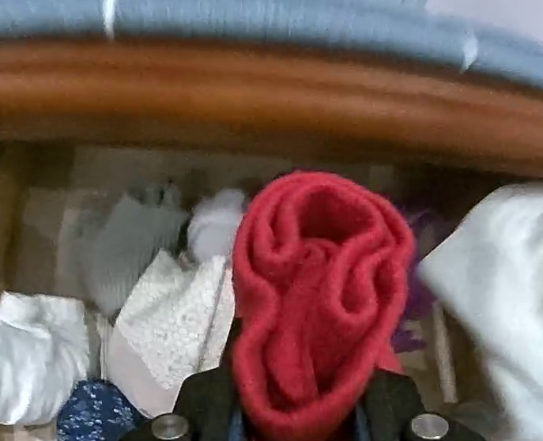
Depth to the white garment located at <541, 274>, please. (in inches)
8.9 in
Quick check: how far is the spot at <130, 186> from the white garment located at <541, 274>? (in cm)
32.0 cm
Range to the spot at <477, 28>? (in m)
0.194 m
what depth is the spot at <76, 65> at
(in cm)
15.0 cm
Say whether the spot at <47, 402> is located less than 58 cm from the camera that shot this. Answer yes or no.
Yes
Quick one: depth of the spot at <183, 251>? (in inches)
13.6 in
